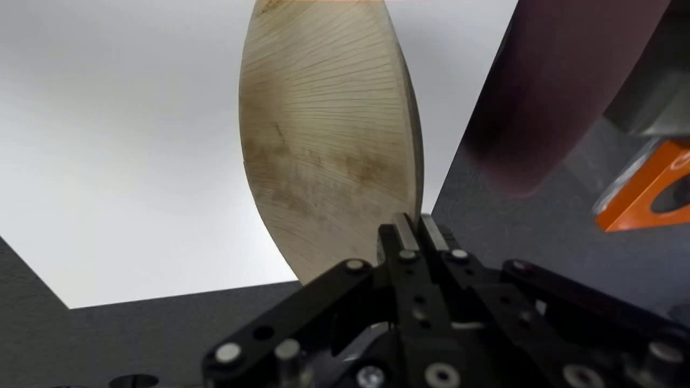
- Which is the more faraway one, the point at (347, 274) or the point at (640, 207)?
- the point at (640, 207)
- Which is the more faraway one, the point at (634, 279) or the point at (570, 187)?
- the point at (634, 279)
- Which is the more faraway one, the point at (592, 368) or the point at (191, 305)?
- the point at (191, 305)
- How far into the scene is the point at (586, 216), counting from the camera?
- 1.48 m
